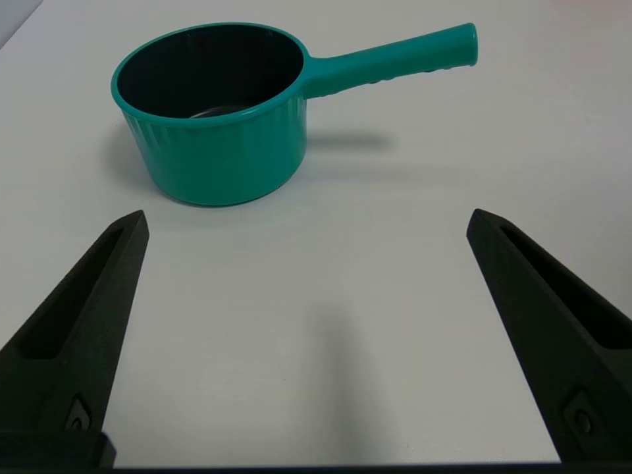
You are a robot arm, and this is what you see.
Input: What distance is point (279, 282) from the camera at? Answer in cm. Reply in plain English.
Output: Roughly 21 cm.
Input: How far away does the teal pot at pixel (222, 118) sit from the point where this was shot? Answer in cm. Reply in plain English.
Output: 20 cm from the camera.
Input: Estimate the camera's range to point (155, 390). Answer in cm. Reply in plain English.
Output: 18 cm from the camera.
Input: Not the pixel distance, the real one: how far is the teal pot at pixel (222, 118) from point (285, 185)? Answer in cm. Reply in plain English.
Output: It comes to 7 cm.
